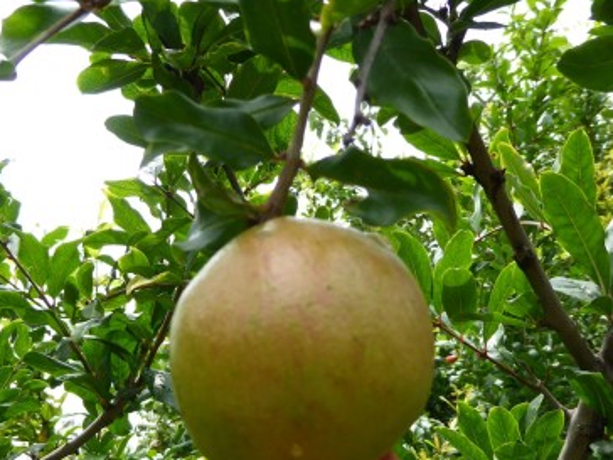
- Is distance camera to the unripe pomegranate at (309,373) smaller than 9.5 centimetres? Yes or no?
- No.
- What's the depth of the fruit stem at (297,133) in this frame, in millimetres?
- 239 millimetres.
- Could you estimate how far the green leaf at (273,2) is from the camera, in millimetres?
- 251 millimetres.
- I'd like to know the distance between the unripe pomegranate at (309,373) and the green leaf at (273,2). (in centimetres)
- 10.1 centimetres.
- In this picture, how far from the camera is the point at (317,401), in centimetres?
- 21.9 centimetres.
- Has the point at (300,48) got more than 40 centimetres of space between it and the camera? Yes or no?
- No.
